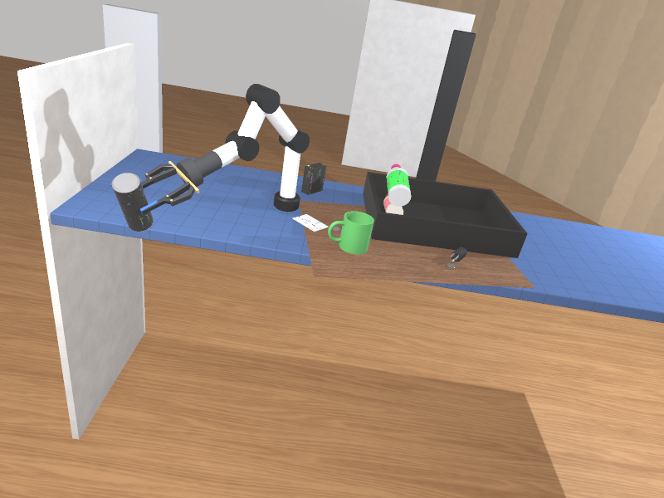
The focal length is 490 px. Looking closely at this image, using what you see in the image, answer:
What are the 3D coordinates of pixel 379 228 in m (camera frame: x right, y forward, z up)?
(0.123, 1.250, 0.052)

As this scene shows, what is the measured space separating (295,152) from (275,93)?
184 mm

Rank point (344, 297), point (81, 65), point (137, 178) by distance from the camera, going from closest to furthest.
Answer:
point (137, 178), point (81, 65), point (344, 297)

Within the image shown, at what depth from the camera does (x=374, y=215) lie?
1263 millimetres

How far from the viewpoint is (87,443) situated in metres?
1.474

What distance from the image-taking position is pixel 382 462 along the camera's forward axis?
1.579 meters

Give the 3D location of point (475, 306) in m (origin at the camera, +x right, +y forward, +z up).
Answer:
(0.731, 2.481, -0.295)

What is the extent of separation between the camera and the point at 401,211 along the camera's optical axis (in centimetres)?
136.5

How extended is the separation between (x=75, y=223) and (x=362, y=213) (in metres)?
0.677

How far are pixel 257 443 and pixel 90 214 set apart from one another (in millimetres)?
888

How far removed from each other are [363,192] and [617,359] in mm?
1611

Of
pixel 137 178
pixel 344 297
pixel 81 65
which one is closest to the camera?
pixel 137 178

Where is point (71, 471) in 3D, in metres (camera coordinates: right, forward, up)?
(-0.745, 1.391, -0.636)

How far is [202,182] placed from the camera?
107.1 centimetres

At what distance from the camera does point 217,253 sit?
99.88 inches

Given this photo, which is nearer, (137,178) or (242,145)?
(137,178)

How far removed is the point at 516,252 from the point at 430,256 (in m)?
0.249

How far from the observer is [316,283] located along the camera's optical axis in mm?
2438

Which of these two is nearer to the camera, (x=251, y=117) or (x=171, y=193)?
(x=171, y=193)

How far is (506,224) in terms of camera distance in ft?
4.488

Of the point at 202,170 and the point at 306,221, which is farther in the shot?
the point at 306,221

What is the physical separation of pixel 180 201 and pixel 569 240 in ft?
3.701

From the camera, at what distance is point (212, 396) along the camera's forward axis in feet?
5.603
